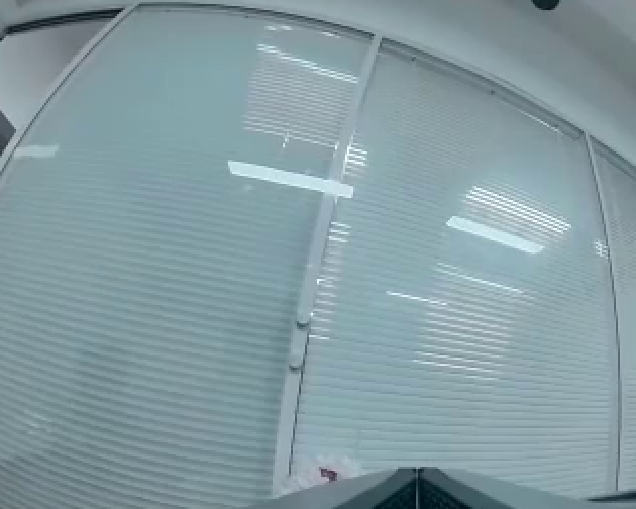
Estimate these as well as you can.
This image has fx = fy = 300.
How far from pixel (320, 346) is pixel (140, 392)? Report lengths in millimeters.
436 mm
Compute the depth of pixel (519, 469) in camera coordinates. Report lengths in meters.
0.560 m
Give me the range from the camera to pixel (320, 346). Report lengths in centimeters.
70.7 cm
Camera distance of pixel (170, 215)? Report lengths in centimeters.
83.3 cm
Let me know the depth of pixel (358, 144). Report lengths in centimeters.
96.0 cm
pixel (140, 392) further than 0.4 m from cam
Yes
